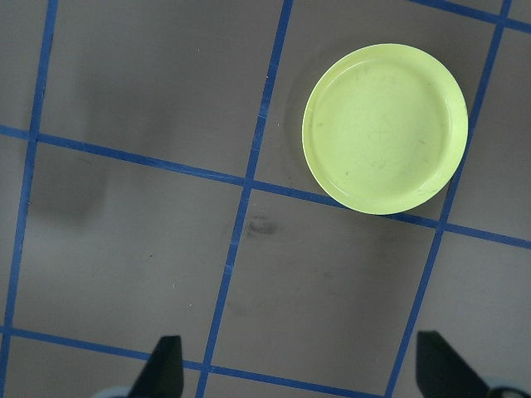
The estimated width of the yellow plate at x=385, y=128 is 18.5 centimetres.
